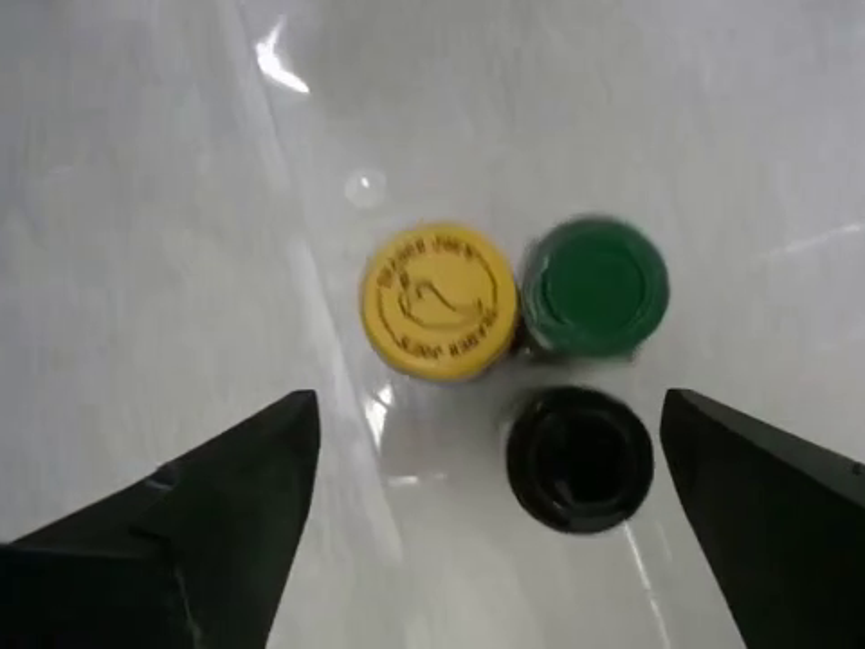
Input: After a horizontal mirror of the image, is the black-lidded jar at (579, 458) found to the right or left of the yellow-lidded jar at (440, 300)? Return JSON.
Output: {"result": "left"}
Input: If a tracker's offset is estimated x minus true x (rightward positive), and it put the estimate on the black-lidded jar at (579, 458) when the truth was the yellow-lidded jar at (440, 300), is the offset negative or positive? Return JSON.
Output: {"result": "positive"}
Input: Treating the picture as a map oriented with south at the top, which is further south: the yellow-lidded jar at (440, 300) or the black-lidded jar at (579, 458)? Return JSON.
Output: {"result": "the yellow-lidded jar"}
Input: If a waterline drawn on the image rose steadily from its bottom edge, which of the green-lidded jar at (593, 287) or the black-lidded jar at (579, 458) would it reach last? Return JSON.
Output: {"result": "the green-lidded jar"}
